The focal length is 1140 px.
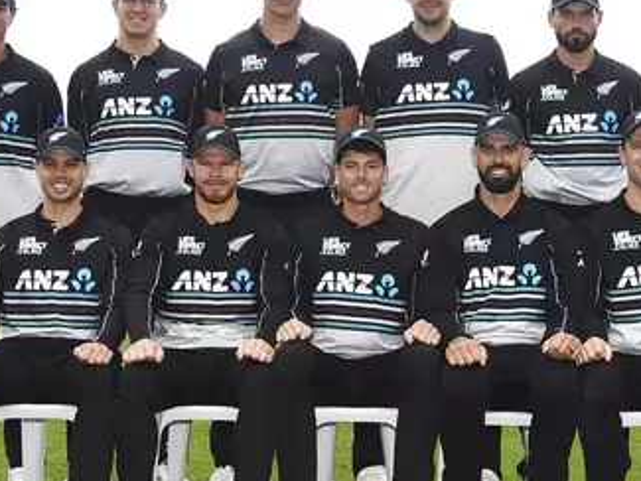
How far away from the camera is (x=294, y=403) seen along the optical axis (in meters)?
4.76

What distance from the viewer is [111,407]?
482cm

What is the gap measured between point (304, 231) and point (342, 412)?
0.88 meters

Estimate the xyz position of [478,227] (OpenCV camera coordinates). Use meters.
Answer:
(0.71, -0.06, 5.15)

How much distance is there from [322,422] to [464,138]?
5.66 feet

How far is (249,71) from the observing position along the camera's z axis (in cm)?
584

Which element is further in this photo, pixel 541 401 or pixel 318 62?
pixel 318 62

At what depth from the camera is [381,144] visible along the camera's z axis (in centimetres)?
520

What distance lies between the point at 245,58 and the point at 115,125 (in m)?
0.73

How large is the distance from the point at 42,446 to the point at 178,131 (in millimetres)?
1670

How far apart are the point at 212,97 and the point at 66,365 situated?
5.46ft

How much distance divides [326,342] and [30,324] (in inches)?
52.3

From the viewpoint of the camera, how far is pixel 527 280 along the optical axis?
5061 millimetres

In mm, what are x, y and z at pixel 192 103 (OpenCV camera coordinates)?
(-647, -696, 5879)

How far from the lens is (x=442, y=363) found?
4.78 m

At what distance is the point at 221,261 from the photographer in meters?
5.21

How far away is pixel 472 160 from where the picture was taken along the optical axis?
18.7 feet

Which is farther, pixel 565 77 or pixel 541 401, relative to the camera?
pixel 565 77

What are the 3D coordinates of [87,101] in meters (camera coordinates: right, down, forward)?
(-1.17, -0.70, 5.90)

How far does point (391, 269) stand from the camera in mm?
5148

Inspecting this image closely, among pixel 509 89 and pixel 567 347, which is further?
pixel 509 89
